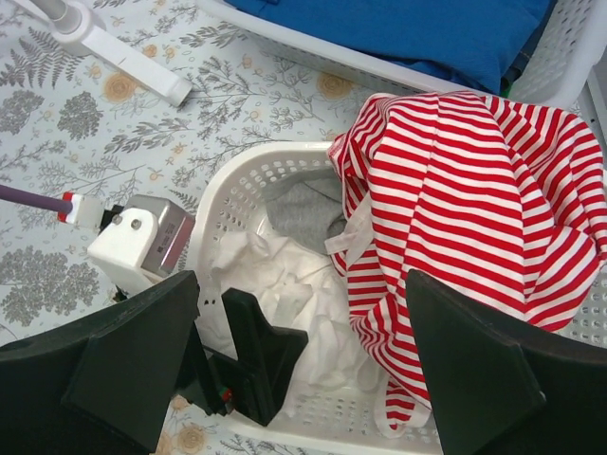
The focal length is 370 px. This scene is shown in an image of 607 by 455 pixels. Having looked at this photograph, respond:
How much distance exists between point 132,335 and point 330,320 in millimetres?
238

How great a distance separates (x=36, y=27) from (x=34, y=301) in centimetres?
35.6

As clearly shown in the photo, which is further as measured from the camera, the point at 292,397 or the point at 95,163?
the point at 95,163

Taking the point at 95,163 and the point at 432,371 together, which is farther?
the point at 95,163

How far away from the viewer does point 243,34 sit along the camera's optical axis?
44.3 centimetres

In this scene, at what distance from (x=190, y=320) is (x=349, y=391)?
0.741 ft

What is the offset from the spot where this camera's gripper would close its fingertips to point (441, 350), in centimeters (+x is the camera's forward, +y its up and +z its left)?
(-3.9, -1.6, -4.2)

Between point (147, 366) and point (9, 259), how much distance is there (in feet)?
1.46

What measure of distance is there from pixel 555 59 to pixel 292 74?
0.838 feet

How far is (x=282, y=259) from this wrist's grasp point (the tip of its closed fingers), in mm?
194

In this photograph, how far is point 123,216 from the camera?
0.679ft

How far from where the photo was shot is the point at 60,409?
0.219 ft

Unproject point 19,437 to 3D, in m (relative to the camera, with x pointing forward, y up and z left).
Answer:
(0.061, -0.034, 0.047)

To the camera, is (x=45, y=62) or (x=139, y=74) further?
(x=45, y=62)

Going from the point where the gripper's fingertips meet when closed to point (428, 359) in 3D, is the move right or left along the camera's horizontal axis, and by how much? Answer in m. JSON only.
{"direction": "right", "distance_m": 0.043}

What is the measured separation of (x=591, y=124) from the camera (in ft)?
1.25

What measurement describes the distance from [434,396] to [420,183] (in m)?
0.12

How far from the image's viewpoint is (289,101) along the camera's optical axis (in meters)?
0.42

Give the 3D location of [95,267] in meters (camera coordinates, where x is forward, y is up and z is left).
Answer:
(0.415, -0.041, 0.234)

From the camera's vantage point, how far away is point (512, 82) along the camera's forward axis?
0.34m

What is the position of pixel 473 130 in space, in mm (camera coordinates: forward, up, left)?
(217, 59, -99)

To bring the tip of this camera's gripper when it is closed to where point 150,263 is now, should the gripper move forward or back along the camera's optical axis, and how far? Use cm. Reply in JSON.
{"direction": "forward", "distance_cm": 5.1}

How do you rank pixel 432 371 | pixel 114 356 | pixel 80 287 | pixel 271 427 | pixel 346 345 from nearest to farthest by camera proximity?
1. pixel 114 356
2. pixel 432 371
3. pixel 271 427
4. pixel 346 345
5. pixel 80 287

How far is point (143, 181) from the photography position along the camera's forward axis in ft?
1.40

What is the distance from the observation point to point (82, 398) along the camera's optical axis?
7.3 cm

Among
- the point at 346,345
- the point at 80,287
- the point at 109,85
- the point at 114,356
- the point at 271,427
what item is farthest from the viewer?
the point at 109,85

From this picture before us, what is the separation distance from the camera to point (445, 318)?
0.11 meters
